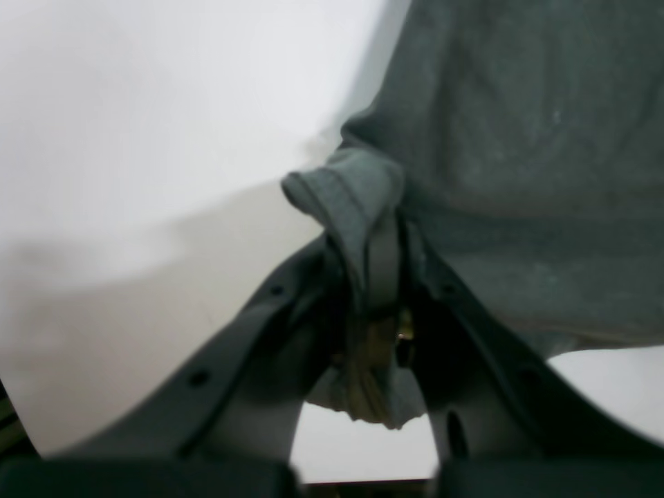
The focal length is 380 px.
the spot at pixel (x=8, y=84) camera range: 23 centimeters.
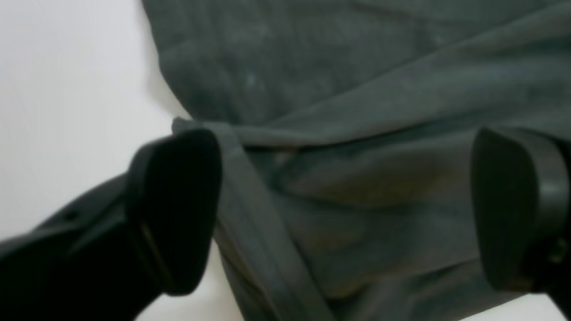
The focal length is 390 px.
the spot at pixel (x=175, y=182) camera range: 9 centimeters.
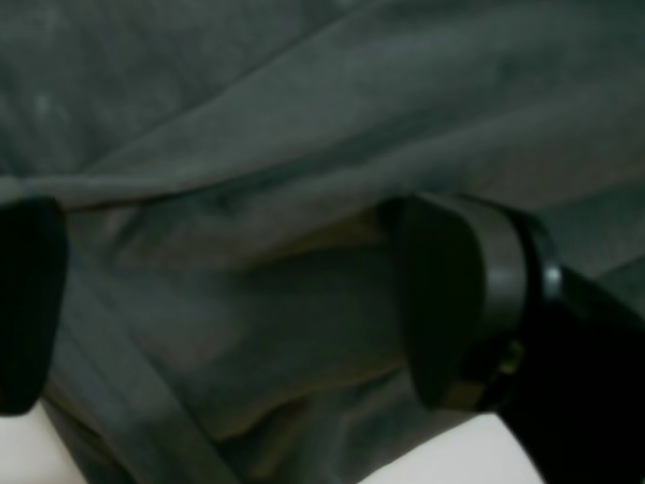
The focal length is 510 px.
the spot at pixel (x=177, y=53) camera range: 11 centimeters.
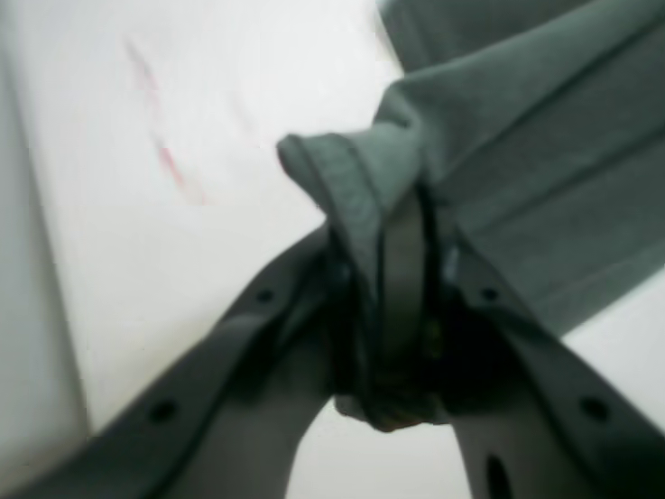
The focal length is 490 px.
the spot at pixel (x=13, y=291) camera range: 56 centimeters.
